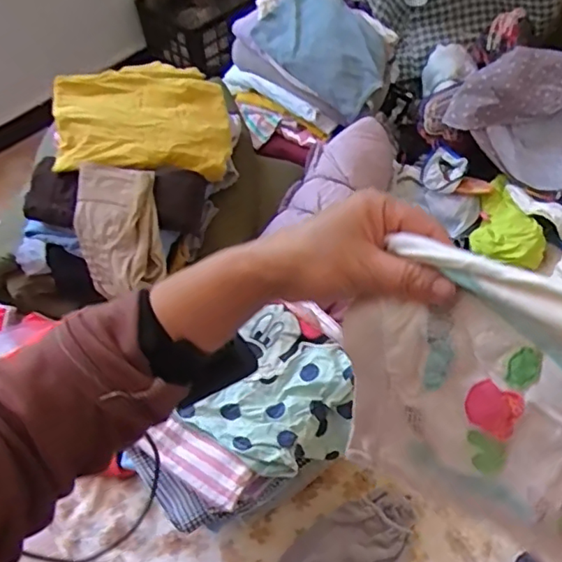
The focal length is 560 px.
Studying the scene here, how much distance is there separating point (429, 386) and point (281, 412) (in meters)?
0.387

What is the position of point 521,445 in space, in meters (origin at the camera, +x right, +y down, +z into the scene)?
(0.162, 0.111, 0.359)

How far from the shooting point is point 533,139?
46.49 inches

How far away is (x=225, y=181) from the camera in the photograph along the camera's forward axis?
1.040 meters

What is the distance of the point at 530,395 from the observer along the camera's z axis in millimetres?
330

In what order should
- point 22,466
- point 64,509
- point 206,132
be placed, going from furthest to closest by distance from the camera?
1. point 206,132
2. point 64,509
3. point 22,466

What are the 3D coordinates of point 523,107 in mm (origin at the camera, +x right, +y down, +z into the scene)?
(504, -357, 1159)

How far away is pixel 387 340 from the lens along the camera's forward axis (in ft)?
1.190

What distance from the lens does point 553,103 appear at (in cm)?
116.2

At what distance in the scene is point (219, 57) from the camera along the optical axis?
2.091m

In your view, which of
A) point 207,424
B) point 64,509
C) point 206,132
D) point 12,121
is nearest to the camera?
point 207,424

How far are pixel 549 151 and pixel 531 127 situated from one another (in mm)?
64

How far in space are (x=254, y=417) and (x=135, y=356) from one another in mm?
397

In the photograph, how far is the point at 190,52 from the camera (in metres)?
2.077

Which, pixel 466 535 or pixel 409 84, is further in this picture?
pixel 409 84

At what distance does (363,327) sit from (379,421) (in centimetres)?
10.6

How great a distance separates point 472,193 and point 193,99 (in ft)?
1.888

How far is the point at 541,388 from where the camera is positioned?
0.326 meters

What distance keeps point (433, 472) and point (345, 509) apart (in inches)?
16.31

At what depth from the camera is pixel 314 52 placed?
118.4 centimetres

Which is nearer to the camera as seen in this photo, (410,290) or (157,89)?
(410,290)

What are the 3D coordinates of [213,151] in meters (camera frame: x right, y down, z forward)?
(-0.111, -0.213, 0.960)

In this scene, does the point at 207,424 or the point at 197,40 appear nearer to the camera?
the point at 207,424
